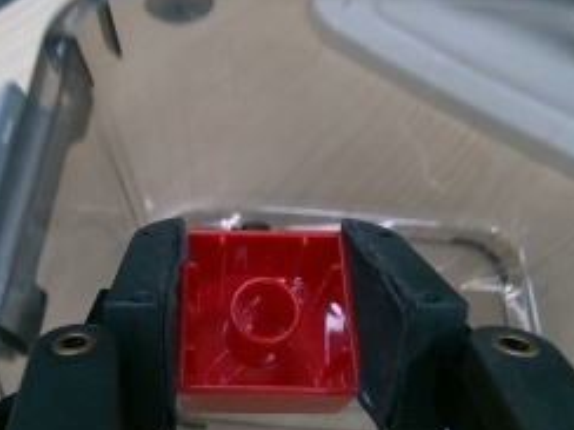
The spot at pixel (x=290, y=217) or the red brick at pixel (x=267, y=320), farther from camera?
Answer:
the spot at pixel (x=290, y=217)
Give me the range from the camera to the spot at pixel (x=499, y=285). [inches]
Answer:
10.8 inches
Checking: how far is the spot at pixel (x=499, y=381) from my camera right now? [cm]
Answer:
6.7 centimeters
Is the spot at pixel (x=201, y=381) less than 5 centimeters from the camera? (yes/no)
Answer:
no
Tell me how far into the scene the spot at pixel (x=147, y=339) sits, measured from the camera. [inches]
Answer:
2.9 inches
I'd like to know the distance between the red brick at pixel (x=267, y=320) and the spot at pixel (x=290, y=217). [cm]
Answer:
17.9 centimeters
